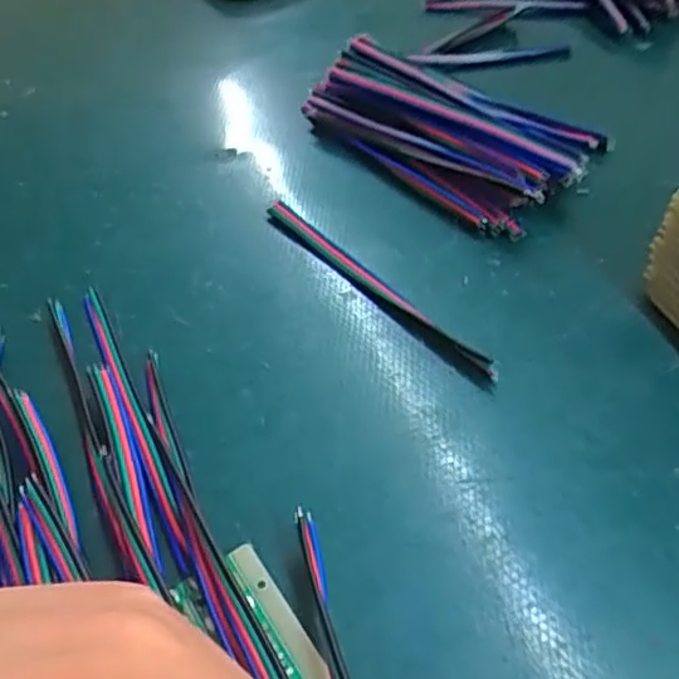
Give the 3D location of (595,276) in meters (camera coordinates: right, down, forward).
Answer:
(0.077, -0.019, 0.218)

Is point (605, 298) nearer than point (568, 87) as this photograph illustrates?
Yes

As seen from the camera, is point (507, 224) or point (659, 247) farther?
point (507, 224)

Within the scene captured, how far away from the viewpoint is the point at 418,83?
25.8cm

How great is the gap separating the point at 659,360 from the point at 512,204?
6.8 cm

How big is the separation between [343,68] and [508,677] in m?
0.209

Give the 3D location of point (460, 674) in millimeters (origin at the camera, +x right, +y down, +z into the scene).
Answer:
(24, 68, 146)

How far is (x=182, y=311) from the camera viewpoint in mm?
214

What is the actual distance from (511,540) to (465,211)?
0.368 feet

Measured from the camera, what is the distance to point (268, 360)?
0.200m

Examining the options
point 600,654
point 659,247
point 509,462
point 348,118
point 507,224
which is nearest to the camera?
point 600,654

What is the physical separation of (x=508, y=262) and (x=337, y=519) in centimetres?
10.2

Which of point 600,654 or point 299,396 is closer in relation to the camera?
point 600,654

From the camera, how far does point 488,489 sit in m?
0.172

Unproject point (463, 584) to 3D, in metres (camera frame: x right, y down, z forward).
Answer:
(0.027, 0.053, 0.157)

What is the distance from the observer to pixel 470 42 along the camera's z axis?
31.2 cm

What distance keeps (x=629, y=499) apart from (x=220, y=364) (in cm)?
11.0

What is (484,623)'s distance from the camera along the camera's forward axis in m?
0.152

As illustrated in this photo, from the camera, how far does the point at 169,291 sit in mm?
220

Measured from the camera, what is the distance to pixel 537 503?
0.169 metres

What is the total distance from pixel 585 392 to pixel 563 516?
0.038m

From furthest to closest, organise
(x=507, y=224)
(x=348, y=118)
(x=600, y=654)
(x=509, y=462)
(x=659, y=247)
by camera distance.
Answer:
(x=348, y=118) → (x=507, y=224) → (x=659, y=247) → (x=509, y=462) → (x=600, y=654)

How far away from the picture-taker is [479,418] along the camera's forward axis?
0.187m
